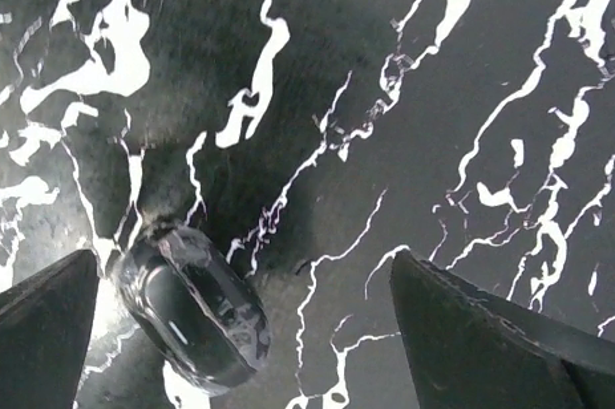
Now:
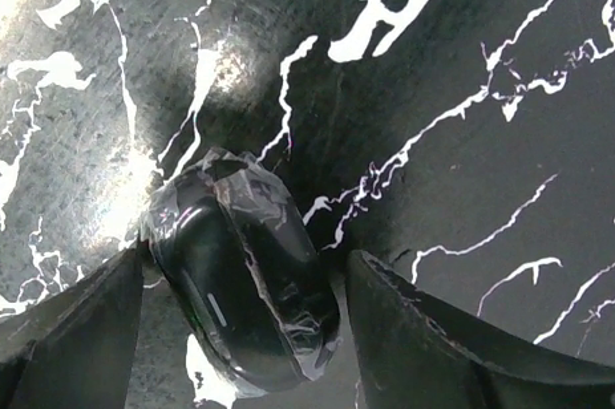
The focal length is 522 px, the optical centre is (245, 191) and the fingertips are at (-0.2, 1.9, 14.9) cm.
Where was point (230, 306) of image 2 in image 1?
[186, 327]
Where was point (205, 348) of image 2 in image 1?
[176, 367]
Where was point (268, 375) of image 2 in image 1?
[225, 373]
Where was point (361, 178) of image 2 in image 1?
[259, 220]
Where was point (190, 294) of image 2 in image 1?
[156, 324]
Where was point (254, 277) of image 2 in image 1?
[198, 301]
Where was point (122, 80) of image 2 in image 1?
[79, 189]
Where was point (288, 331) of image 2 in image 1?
[231, 335]
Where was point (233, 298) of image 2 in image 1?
[187, 321]
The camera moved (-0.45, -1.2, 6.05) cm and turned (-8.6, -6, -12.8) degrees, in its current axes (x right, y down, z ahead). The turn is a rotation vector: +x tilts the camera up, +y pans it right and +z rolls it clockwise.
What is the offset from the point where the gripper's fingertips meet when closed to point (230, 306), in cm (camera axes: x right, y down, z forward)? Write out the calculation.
Match in image 1: (186, 327)
Lens distortion: small
Without the rotation = (186, 327) rotated by (8.6, 6, 12.8) degrees = (222, 236)
Parallax in y = 236 − 306 = -70 px
Pixels from centre = 236 − 191 = 45 px
Depth = (focal length × move down − pixels from centre × move ahead) ÷ parallax = (522 × (-1.2) − 45 × 6.05) ÷ (-70) = (-626.4 − 272.25) ÷ (-70) = -898.65 ÷ (-70) = 12.8 cm
Right of the camera = (x − centre x) × depth ÷ focal length = (230 − 245) × 12.8 ÷ 522 = -0.4 cm
Down from the camera = (y − centre y) × depth ÷ focal length = (306 − 191) × 12.8 ÷ 522 = 2.8 cm
From the fingertips = (right, down, depth) − fingertips = (-0.4, 2.8, 12.8) − (-0.2, 1.9, 14.9) = (-0.2, 0.9, -2.1) cm
Between the fingers? maybe
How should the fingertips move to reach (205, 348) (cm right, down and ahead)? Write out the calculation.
Match in image 1: (176, 367)
Lens distortion: small
Without the rotation = (176, 367) rotated by (8.6, 6, 12.8) degrees = (205, 270)
Parallax in y = 270 − 348 = -78 px
Pixels from centre = 270 − 191 = 79 px
Depth = (focal length × move down − pixels from centre × move ahead) ÷ parallax = (522 × (-1.2) − 79 × 6.05) ÷ (-78) = (-626.4 − 477.95) ÷ (-78) = -1104.35 ÷ (-78) = 14.2 cm
Right of the camera = (x − centre x) × depth ÷ focal length = (205 − 245) × 14.2 ÷ 522 = -1.1 cm
Down from the camera = (y − centre y) × depth ÷ focal length = (348 − 191) × 14.2 ÷ 522 = 4.3 cm
From the fingertips = (right, down, depth) − fingertips = (-1.1, 4.3, 14.2) − (-0.2, 1.9, 14.9) = (-0.9, 2.4, -0.7) cm
Between the fingers? yes
